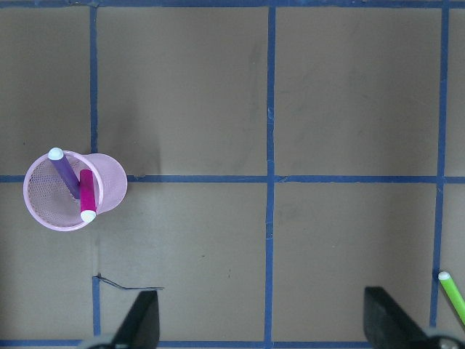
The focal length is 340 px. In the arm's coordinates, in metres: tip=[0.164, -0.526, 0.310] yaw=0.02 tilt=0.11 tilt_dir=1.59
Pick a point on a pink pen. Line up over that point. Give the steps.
Pink pen: at (88, 196)
Where the gripper would land: (243, 216)
Error right in the image ≈ -0.175 m
Error up in the image ≈ 0.037 m
Image right, in the arm's axes = (cos(yaw), sin(yaw)) = (cos(0.02), sin(0.02)) = (1.000, 0.020)
Image up, in the arm's axes = (-sin(yaw), cos(yaw)) = (-0.020, 1.000)
Move = error right × image right + error up × image up = -0.175 × (1.000, 0.020) + 0.037 × (-0.020, 1.000) = (-0.176, 0.034) m
Target = tip + move = (0.164, -0.526) + (-0.176, 0.034) = (-0.012, -0.492) m
Length of the move = √((-0.176)² + 0.034²) = 0.179 m
Lined up to begin with (within 0.02 m)? 0.179 ≥ 0.02, so no
